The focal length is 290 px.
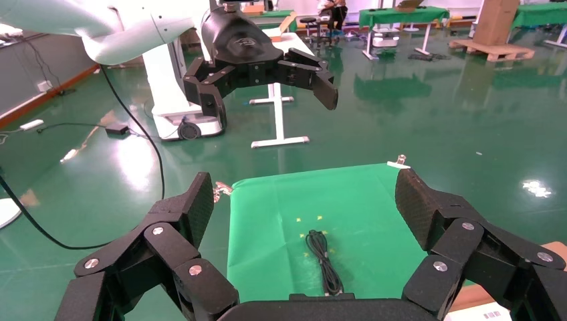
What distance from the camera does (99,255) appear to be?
89mm

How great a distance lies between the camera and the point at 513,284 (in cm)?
9.2

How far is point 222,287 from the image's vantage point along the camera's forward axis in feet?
0.247

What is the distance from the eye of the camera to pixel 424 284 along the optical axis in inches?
2.94

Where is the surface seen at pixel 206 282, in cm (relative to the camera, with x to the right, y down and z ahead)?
(-2.1, 3.2, 7.7)

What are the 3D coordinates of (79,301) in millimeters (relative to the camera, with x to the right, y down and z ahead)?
(-52, 35, 73)

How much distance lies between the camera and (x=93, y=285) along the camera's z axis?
0.077 metres

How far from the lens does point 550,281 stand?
0.078 meters

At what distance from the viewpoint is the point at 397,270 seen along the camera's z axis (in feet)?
2.410

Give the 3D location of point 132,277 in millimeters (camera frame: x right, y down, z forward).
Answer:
(-49, 36, 92)

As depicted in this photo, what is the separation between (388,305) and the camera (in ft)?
0.217

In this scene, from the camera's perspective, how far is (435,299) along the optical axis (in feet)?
0.230
